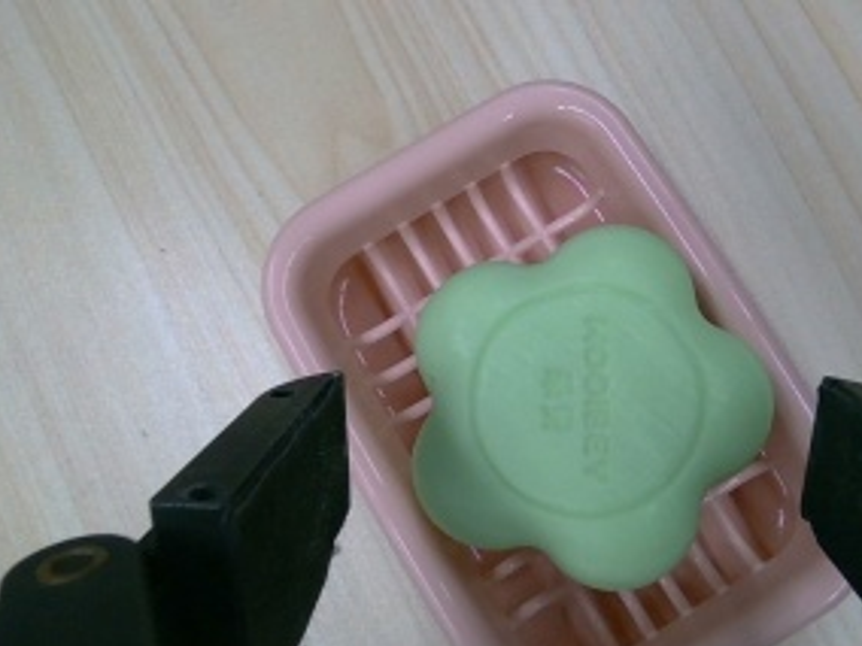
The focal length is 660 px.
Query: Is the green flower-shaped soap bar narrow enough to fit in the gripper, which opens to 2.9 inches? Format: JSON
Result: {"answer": true}
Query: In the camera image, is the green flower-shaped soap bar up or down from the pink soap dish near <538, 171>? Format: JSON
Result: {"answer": "down"}
